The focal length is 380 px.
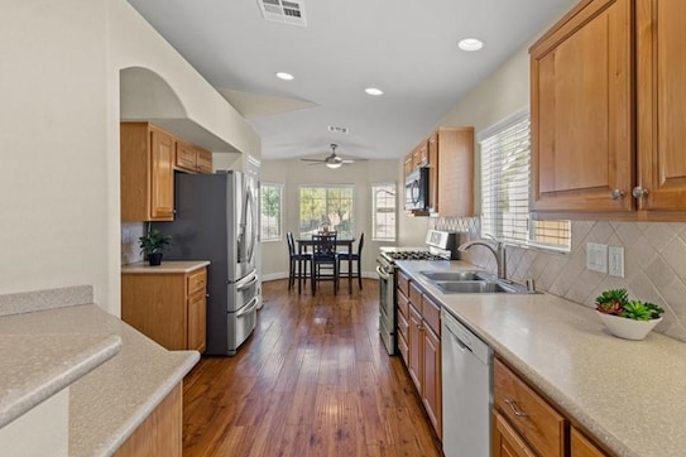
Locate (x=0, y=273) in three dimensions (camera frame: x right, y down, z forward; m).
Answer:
(-1.40, 0.18, 1.55)

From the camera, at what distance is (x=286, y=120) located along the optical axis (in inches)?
205

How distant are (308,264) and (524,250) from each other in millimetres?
6148

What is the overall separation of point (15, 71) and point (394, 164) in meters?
6.93

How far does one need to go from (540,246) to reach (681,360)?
3.70ft

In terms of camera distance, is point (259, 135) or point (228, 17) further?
point (259, 135)

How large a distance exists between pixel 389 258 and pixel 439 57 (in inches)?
77.3

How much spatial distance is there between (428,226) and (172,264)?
3481mm

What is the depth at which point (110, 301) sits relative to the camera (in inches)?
74.5

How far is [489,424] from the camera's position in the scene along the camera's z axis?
142 centimetres

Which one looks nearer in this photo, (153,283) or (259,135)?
(153,283)

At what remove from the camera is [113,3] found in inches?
74.1

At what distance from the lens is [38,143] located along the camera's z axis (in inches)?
64.4

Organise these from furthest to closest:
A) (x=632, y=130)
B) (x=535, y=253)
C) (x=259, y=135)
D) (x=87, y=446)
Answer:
(x=259, y=135), (x=535, y=253), (x=632, y=130), (x=87, y=446)

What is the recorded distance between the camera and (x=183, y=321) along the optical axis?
10.3 ft

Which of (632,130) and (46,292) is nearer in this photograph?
(632,130)

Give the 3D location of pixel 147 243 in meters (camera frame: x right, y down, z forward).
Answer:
(-1.72, 0.13, 3.34)

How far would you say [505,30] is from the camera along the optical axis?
90.2 inches

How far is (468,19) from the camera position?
2230 mm

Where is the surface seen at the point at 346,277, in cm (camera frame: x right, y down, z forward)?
(8, 97, 758)

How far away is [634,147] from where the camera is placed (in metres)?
1.07

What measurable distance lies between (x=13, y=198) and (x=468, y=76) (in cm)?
305

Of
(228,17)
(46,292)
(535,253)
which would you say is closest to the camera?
(46,292)
